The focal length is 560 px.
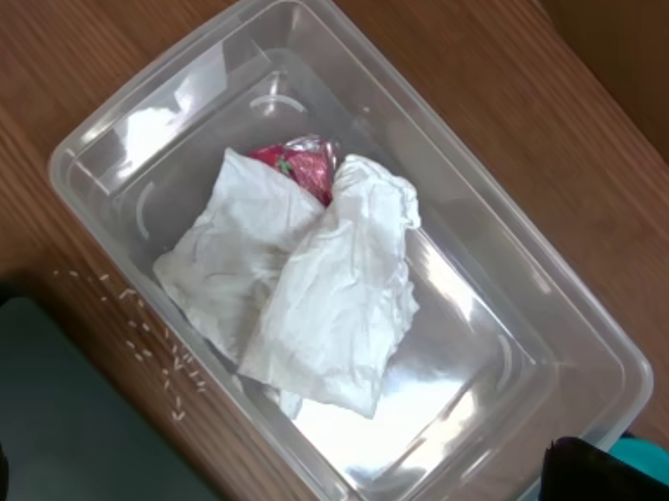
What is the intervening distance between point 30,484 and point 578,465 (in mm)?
374

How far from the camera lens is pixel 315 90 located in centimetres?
41.0

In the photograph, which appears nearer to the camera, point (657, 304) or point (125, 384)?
point (125, 384)

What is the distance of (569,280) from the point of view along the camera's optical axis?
1.070ft

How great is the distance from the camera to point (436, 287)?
16.39 inches

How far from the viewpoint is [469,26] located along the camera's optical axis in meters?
0.454

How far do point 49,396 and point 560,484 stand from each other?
0.355 m

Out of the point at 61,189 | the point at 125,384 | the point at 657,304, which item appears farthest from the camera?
the point at 657,304

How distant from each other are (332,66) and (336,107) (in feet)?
0.151

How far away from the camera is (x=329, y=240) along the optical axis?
34.7cm

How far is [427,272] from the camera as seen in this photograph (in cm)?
41.6

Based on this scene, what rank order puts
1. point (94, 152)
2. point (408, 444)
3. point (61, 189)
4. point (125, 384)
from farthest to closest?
point (408, 444) → point (125, 384) → point (94, 152) → point (61, 189)

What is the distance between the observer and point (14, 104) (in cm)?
38.0

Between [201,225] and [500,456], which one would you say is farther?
[500,456]

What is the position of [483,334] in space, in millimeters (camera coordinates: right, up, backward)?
(106, -61, -419)

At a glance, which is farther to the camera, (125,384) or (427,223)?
(427,223)

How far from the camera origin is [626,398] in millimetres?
328

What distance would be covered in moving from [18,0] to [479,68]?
1.149 feet

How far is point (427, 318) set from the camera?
1.355 feet

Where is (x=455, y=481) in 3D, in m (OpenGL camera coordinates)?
(0.085, -0.163, -0.403)

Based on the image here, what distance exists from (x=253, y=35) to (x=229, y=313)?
0.560 ft

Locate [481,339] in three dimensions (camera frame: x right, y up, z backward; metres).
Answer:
(0.105, -0.065, -0.418)
